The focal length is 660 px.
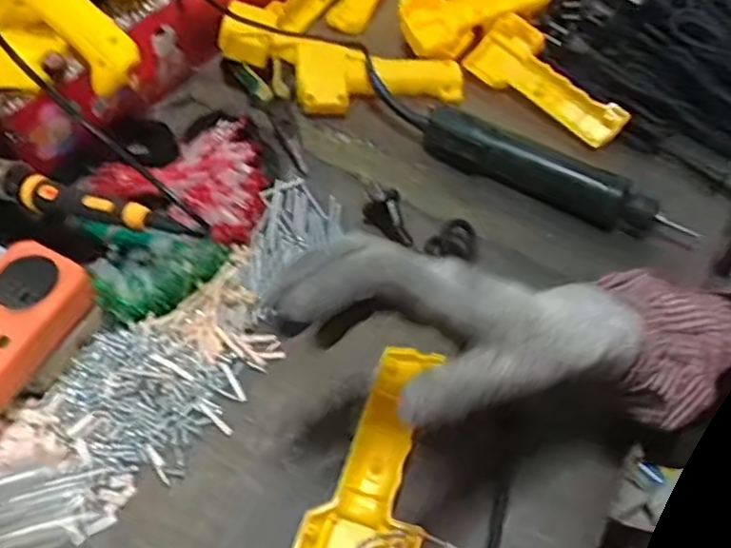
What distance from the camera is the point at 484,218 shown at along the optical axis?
0.570 metres

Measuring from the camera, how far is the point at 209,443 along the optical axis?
0.443 m

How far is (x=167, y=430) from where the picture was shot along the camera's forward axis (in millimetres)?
444

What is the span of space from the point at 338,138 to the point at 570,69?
0.796ft

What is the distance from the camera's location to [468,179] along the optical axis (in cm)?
59.6

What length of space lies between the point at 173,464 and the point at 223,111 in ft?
1.117

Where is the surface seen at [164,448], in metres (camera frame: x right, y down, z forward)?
(-0.133, 0.115, 0.437)

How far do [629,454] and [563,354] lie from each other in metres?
0.167

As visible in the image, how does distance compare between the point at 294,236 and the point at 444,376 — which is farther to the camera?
the point at 294,236

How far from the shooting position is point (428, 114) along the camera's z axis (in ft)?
1.946

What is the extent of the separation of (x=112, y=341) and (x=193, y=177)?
150mm

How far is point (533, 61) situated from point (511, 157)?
0.423ft

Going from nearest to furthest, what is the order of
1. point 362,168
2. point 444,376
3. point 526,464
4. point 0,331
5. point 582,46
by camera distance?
point 444,376 → point 0,331 → point 526,464 → point 362,168 → point 582,46

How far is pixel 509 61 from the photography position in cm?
66.0

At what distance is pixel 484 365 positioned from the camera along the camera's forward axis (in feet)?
0.985

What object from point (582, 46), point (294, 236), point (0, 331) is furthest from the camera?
point (582, 46)

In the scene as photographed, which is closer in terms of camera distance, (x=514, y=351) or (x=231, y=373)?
(x=514, y=351)

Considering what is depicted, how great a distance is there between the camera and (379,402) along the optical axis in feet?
1.469

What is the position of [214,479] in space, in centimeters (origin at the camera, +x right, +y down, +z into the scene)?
(-9.8, 13.4, 43.1)

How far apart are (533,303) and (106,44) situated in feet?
1.282

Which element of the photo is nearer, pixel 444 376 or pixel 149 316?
pixel 444 376

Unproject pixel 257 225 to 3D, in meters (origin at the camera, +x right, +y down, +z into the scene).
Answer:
(-0.090, -0.040, 0.553)

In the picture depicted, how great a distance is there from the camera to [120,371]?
0.462 m
